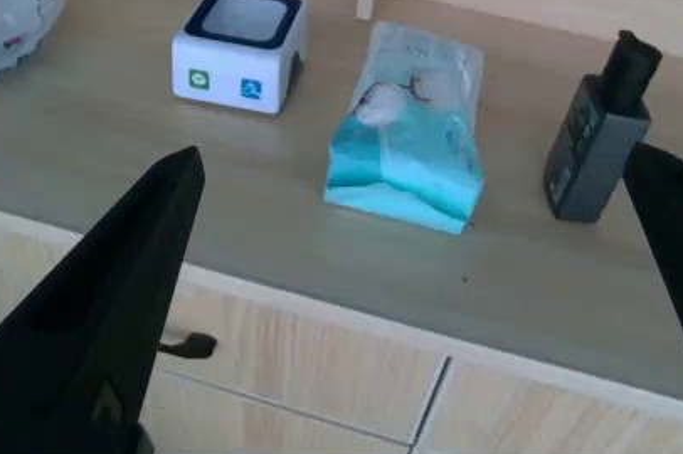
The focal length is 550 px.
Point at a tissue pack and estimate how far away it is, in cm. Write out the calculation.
Location: (404, 167)
Opposite edges: (351, 110), (473, 140)
Apparent size = √((473 − 351)² + (140 − 110)²) = 126 px
True size ≈ 9.2 cm
Depth = focal length × true size / apparent size = 550 × 9.2 / 126 = 40.2 cm
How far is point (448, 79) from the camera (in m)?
0.443
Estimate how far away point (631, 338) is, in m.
0.372
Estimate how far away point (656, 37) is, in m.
0.698
